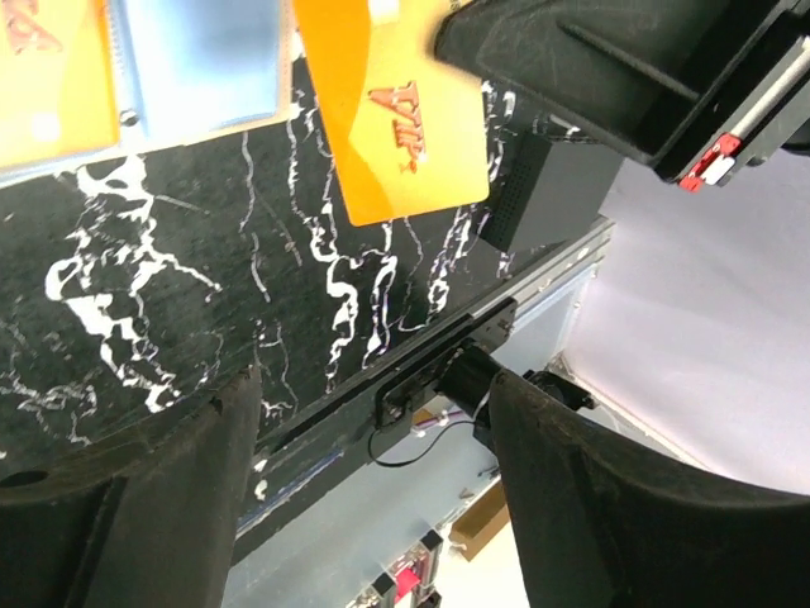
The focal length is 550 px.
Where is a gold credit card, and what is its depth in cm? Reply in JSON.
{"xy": [400, 100], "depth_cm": 18.0}
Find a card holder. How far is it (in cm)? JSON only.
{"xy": [17, 89], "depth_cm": 17.7}
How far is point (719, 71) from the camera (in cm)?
16.0
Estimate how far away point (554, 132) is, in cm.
45.9
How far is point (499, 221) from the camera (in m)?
0.478
